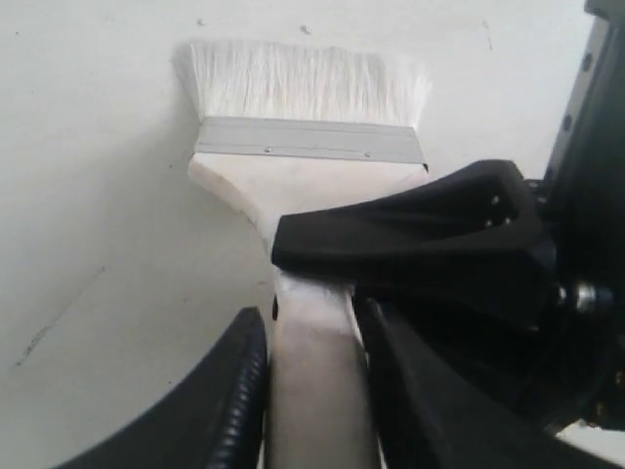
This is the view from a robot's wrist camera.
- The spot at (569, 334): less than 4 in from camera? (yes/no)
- no
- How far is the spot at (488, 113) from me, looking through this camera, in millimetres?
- 244 mm
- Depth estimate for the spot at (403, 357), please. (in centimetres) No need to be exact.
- 9 cm
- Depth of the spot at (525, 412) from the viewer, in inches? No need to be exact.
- 5 in
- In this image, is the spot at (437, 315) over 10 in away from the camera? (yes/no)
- no
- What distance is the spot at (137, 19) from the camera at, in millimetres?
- 214 mm
